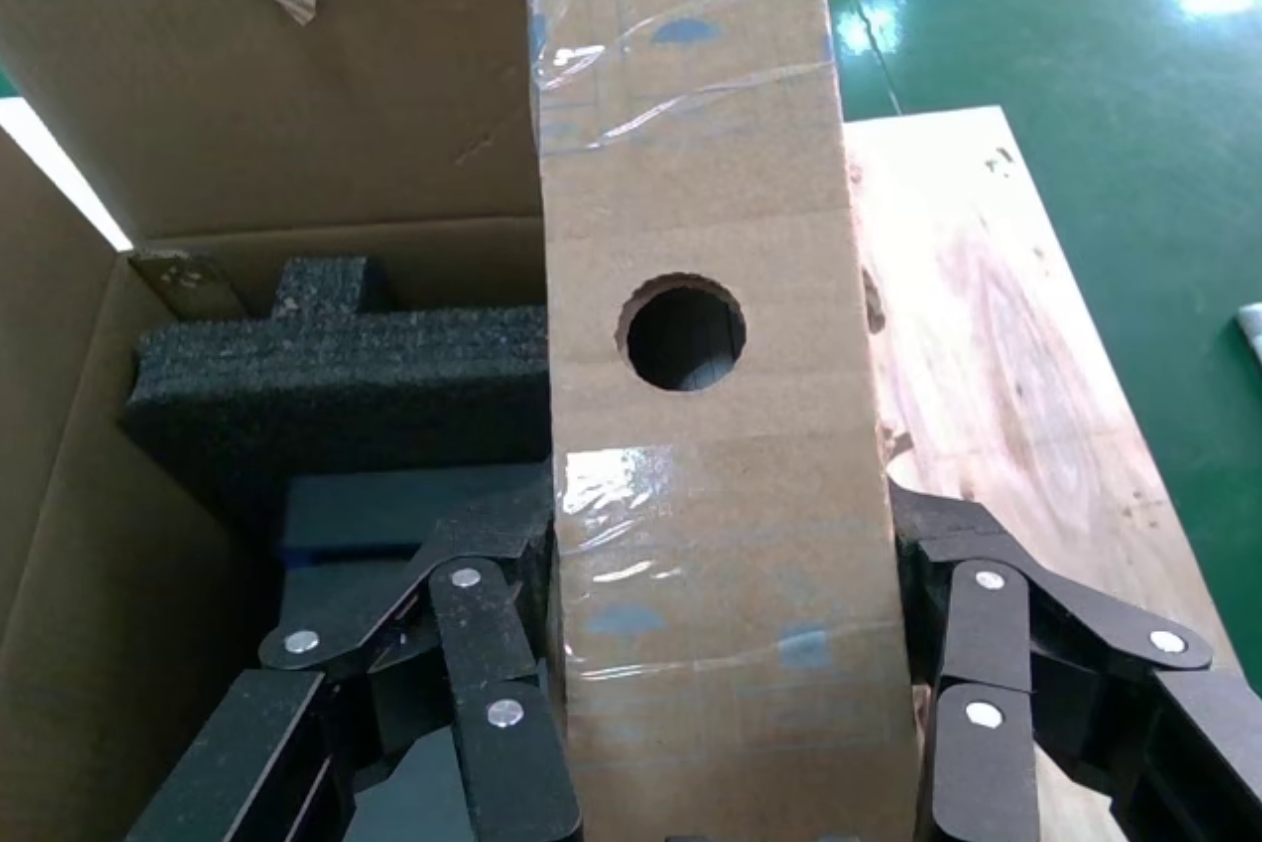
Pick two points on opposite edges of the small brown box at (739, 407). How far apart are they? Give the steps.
True size: about 4.8 cm
Endpoints: (551, 429), (873, 392)
Size in pixels = sqrt((873 - 551)^2 + (429 - 392)^2) = 324 px
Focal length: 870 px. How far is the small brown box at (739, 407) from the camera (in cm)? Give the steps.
Distance from the camera = focal length * true size / size in pixels = 870 * 4.8 / 324 = 12.9 cm
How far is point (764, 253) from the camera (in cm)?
13.2
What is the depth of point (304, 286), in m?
0.41
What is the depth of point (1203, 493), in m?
1.14
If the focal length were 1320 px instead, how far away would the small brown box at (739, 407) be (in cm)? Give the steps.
Distance from the camera = focal length * true size / size in pixels = 1320 * 4.8 / 324 = 19.6 cm
